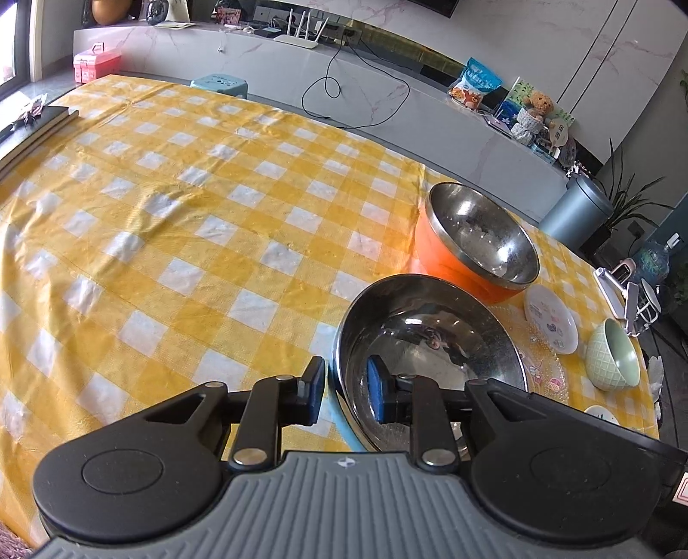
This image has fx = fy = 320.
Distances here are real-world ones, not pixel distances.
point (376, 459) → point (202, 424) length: 4.3 cm.
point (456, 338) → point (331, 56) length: 141.5 cm.
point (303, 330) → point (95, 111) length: 45.6 cm.
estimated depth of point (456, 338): 19.3 cm.
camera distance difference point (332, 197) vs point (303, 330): 10.5 cm.
